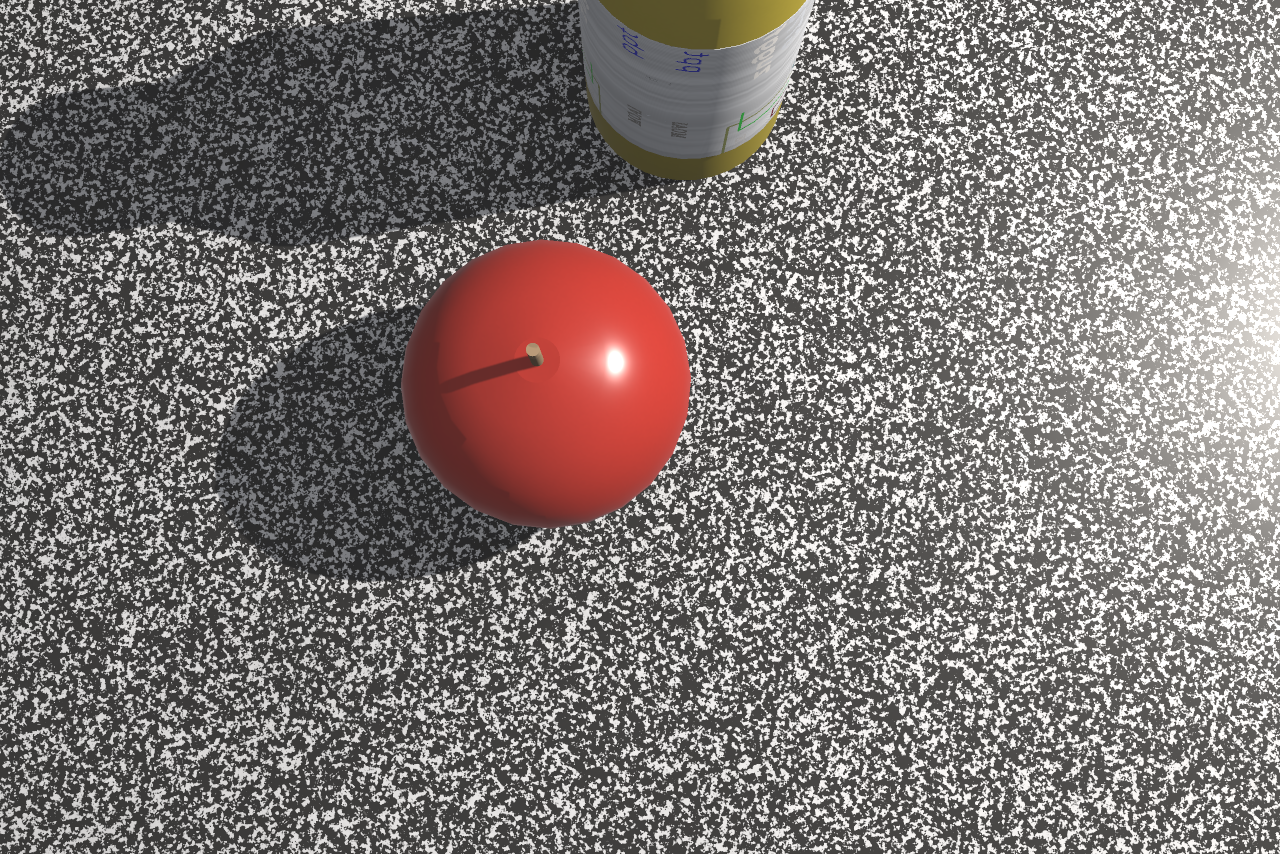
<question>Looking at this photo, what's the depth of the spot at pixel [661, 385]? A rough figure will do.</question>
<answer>236 millimetres</answer>
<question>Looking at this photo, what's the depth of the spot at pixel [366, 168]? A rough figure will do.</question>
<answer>290 millimetres</answer>
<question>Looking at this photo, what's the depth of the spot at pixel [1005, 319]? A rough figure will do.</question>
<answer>287 millimetres</answer>
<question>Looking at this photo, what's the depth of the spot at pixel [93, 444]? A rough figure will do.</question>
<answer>281 millimetres</answer>
